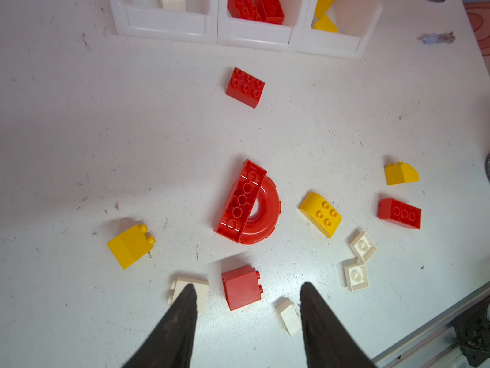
Work out where to send the fingers, relative to themselves, to reach the small white block at pixel (285,309). Use m. Answer in a sentence.
It's 0.053 m to the right, 0.170 m down and 0.104 m forward.
how far sideways is the yellow brick at pixel (316,208) from the tool tip
Use m. Tell me briefly.
Maybe 0.101 m to the right.
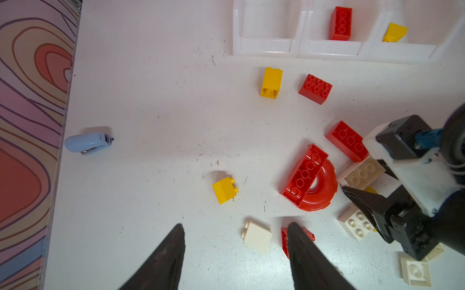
Work out where to send the fingers, relative to themselves, to reach the red studded plastic brick at pixel (315,90). Use m. Answer in a sentence.
It's 0.150 m to the right, 0.034 m up and 0.243 m forward.
how far sideways is the red cube at pixel (341,16) from the tool tip
Use m. Tell me briefly.
Maybe 0.217 m to the right.
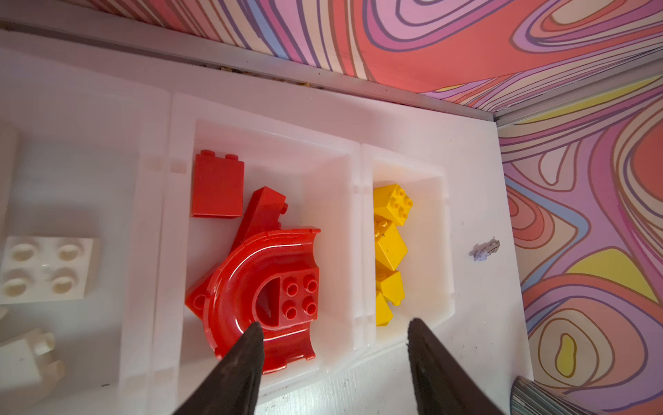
Work out where to send the fingers, relative to themselves, to reach the larger cream plastic brick at pixel (67,258). Use m. Answer in a sentence.
It's 0.147 m to the left, 0.005 m up and 0.040 m forward.
